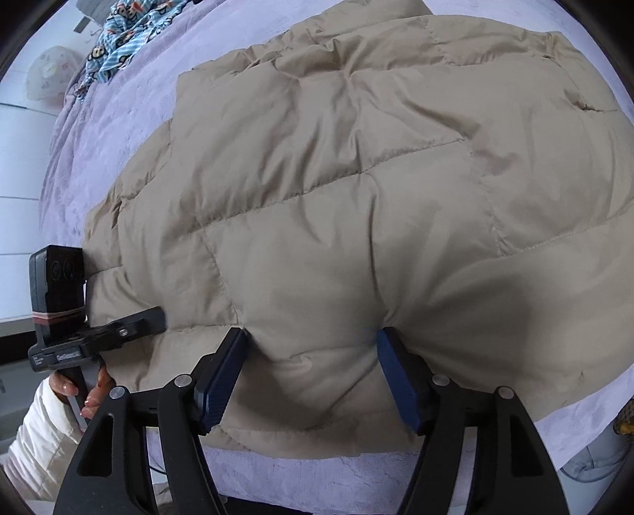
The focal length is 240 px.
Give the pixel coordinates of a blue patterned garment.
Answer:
[126,31]

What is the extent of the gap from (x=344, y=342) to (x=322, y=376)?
0.020 m

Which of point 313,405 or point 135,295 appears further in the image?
point 135,295

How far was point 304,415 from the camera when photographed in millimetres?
115

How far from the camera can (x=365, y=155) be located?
105 millimetres

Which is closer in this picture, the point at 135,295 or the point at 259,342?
the point at 259,342

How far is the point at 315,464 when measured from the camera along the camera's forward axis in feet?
0.477

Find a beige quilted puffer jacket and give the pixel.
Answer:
(356,190)

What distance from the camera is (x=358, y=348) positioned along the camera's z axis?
108mm

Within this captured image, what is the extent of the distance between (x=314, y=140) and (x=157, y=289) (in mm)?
135

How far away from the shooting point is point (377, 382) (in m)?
0.105

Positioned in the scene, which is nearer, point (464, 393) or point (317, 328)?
point (464, 393)

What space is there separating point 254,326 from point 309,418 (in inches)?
2.28

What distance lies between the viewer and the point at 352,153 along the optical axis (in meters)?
0.106

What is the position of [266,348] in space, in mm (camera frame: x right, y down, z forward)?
(-23, 39, 119)

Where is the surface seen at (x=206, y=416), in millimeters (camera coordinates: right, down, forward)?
(-34, 46, 64)

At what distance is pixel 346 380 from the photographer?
108 millimetres

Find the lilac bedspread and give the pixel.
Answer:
(103, 131)

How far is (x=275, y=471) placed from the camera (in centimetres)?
15.7
